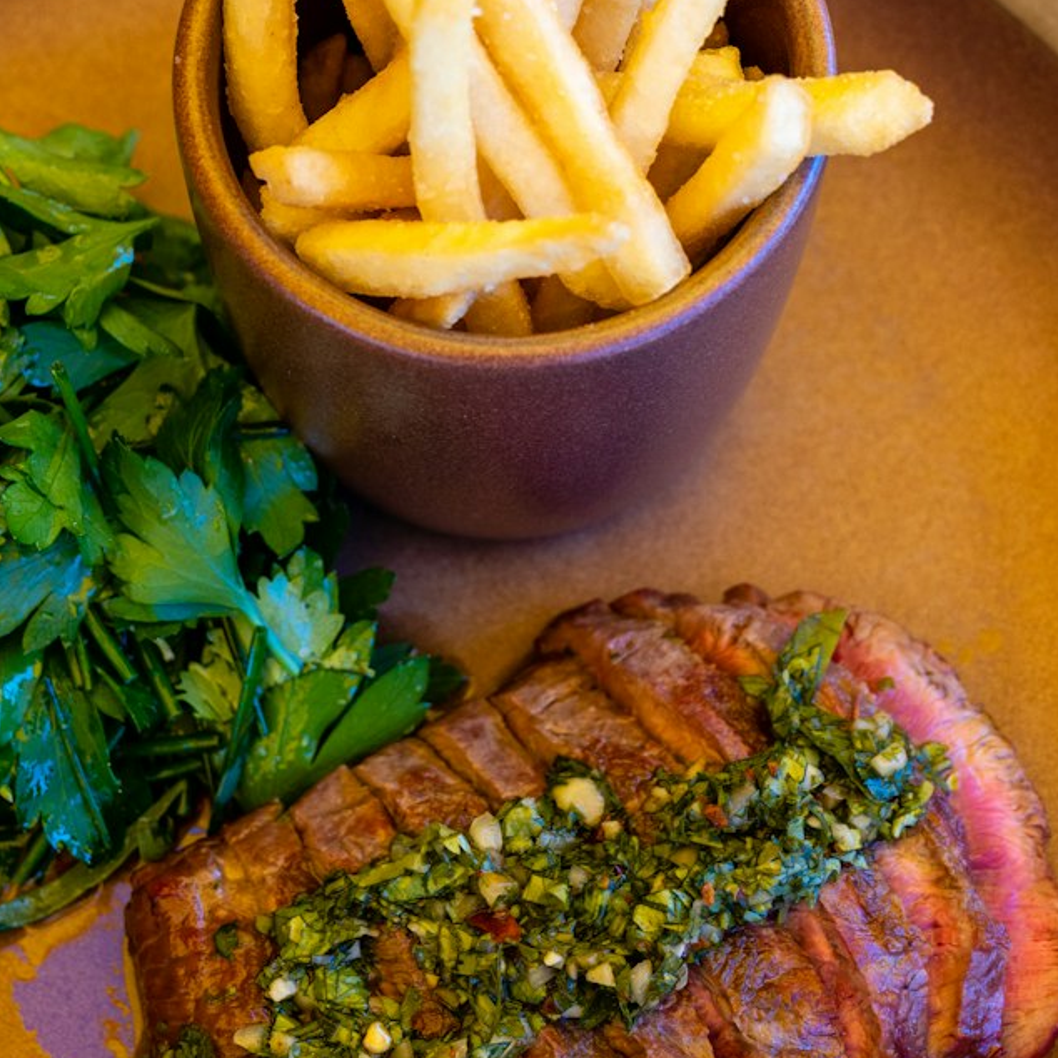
Question: How much jaw opening does the chimichurri sauce require in millimeters? Format: JSON
Answer: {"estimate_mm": 31}

Question: what length is the chimichurri sauce
Use millimeters. Format: JSON
Answer: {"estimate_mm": 94}

Question: Give the depth of the brown cup holding fries relative to the camera. Use millimeters. Format: JSON
Answer: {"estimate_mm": 441}

